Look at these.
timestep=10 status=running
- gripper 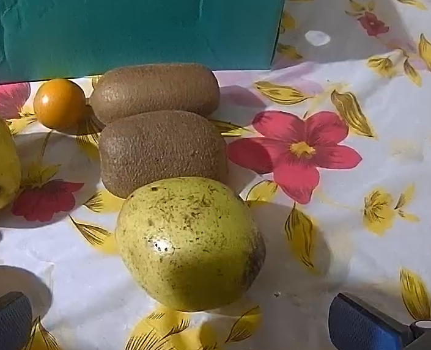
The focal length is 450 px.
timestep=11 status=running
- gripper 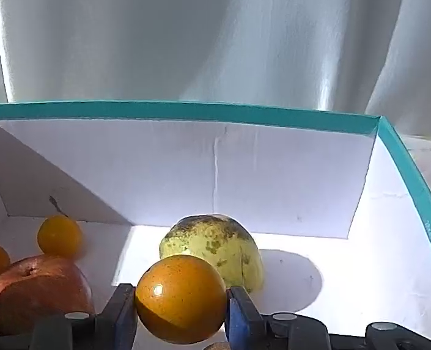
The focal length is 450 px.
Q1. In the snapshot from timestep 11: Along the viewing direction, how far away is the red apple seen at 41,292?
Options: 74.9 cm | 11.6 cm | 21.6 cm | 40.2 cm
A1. 21.6 cm

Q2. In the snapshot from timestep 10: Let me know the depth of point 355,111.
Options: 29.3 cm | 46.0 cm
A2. 29.3 cm

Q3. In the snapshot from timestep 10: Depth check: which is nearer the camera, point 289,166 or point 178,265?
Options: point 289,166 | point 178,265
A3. point 178,265

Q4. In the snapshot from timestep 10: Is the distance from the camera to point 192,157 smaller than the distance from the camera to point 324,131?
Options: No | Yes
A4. Yes

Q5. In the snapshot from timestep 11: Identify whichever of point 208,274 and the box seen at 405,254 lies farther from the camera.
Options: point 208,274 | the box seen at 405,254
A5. the box seen at 405,254

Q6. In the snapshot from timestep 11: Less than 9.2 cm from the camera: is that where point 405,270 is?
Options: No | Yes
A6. No

